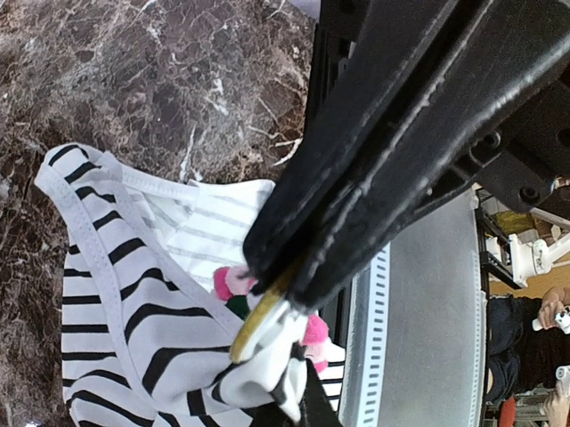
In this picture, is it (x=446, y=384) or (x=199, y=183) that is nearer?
(x=199, y=183)

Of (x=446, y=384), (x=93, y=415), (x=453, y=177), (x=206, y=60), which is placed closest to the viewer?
(x=453, y=177)

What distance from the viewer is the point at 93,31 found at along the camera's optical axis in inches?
8.30

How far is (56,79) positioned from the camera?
0.185 m

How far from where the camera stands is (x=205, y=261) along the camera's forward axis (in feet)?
0.745

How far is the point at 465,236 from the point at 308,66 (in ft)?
1.543

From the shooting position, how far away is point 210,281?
0.736ft

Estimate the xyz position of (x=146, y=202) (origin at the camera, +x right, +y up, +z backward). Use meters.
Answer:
(-0.097, 0.006, -0.204)

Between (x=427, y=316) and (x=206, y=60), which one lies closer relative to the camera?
(x=206, y=60)

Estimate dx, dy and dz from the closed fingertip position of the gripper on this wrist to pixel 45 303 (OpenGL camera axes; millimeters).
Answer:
(-156, -6, -59)

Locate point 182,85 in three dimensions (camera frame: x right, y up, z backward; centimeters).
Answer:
(-9.3, 11.6, -25.7)

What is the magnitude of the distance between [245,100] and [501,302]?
3.117ft

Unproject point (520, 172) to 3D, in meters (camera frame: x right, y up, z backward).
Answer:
(0.074, 0.012, -0.074)

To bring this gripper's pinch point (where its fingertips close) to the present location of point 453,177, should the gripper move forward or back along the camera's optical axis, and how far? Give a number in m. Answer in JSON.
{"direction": "back", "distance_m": 0.019}

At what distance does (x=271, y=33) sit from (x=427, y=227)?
0.376 meters

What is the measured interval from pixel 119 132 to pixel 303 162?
0.224 m

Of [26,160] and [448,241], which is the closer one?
[26,160]

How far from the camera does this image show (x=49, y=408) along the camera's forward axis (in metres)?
0.129

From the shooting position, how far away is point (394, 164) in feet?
0.115

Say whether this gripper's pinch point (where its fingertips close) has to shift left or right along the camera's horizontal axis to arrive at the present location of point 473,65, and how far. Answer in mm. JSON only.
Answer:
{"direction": "right", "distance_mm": 26}

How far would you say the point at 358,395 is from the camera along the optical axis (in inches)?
11.08

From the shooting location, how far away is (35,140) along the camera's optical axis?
168mm

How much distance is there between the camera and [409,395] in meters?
0.335

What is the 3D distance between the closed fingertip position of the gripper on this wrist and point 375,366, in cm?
27.0

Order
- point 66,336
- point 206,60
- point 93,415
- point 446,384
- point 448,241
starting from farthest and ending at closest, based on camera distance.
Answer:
point 448,241
point 446,384
point 206,60
point 66,336
point 93,415

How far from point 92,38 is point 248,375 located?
0.294m

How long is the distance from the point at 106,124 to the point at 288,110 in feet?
0.647
